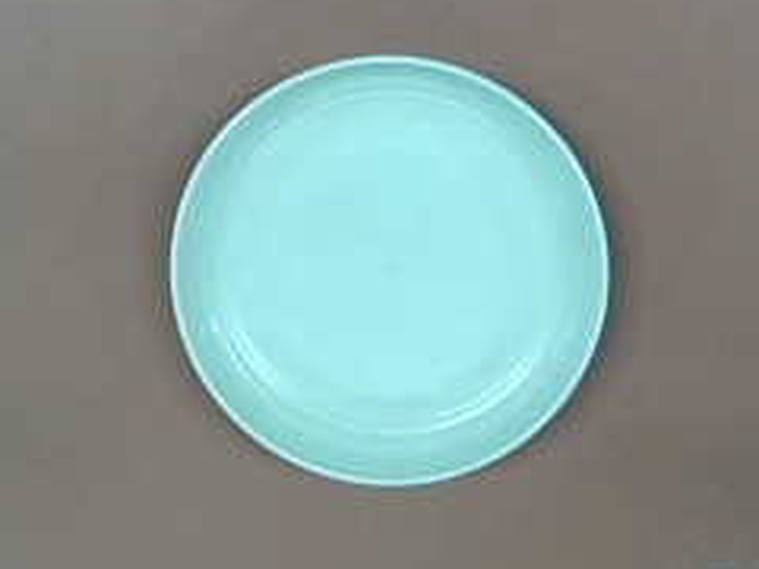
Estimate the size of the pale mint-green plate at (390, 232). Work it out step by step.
Actual size ≈ 19.8 cm
Edges: (172, 271), (608, 271)
Size in pixels = 608 - 172 = 436 px
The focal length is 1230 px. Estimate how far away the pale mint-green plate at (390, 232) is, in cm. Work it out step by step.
Distance = focal length · actual size / size in pixels = 1230 · 19.8 / 436 = 55.9 cm
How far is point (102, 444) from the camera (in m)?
0.59
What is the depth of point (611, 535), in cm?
58.8
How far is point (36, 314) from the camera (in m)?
0.59
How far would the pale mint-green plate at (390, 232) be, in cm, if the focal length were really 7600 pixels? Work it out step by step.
Distance = focal length · actual size / size in pixels = 7600 · 19.8 / 436 = 345.1 cm
